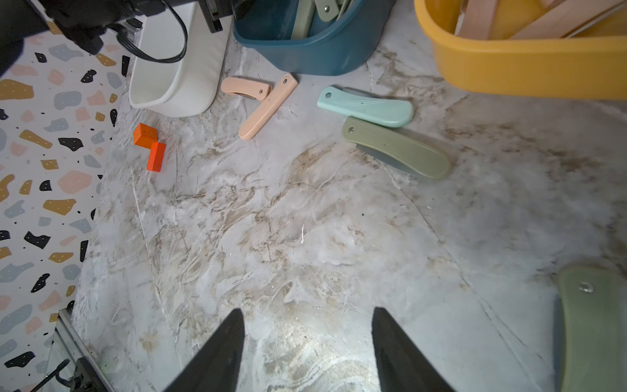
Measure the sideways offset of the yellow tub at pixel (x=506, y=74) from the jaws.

0.117 metres right

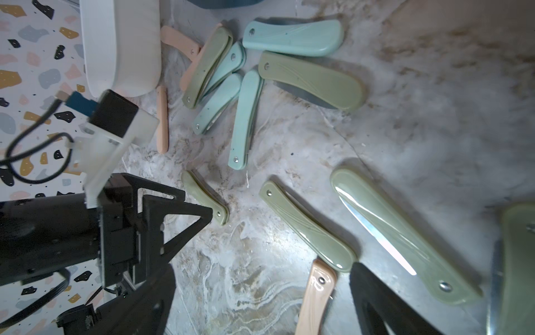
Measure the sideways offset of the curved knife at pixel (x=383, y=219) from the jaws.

0.079 metres right

